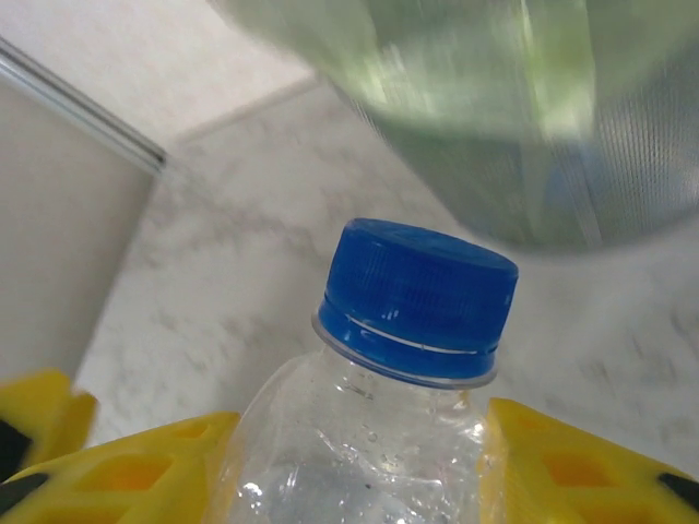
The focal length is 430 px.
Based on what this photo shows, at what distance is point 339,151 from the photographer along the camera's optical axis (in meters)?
0.478

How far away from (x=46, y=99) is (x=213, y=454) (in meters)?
0.806

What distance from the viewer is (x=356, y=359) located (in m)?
0.087

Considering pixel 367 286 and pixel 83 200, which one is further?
pixel 83 200

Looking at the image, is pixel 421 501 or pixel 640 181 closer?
pixel 421 501

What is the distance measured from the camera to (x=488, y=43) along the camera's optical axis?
0.441ft

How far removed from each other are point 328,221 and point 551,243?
0.747 ft

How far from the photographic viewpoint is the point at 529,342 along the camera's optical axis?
279mm

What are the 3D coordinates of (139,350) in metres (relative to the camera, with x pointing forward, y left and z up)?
(0.543, 0.267, -0.109)

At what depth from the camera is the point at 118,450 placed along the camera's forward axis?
70 mm

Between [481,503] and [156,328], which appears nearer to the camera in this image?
[481,503]

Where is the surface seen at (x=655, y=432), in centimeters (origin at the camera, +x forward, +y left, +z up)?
(22.4, -16.1, -8.8)

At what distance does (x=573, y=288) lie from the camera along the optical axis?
0.277 meters

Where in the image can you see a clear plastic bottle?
[418, 286]

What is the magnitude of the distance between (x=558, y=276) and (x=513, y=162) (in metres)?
0.121

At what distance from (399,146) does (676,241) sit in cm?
17.8

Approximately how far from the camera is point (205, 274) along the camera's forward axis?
1.729 ft

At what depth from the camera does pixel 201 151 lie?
0.681 meters
